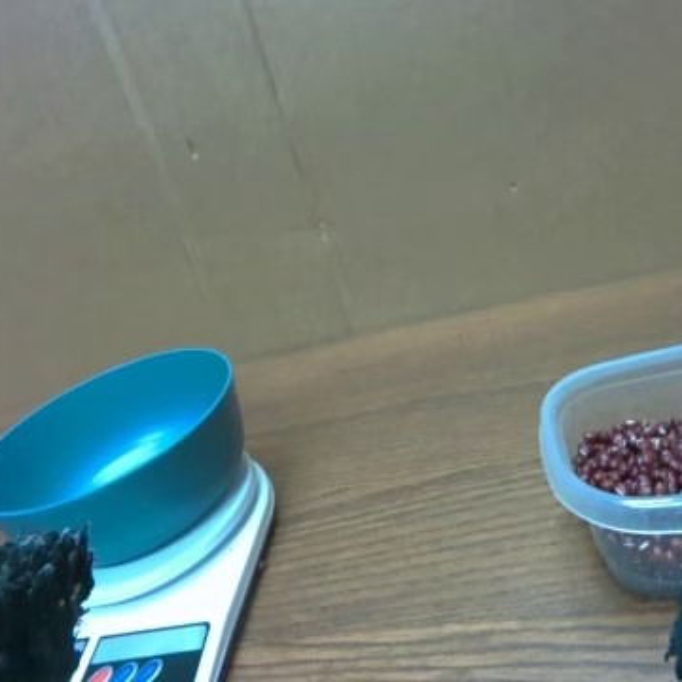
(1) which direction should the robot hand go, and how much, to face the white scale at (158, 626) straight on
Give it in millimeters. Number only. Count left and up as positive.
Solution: (125, -204)
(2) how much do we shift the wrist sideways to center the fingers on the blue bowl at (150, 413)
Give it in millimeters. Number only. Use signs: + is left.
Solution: 181
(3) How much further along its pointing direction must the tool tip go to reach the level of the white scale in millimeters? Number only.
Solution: 161
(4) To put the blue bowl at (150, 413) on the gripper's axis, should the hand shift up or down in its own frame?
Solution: down
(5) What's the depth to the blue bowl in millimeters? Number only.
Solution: 457
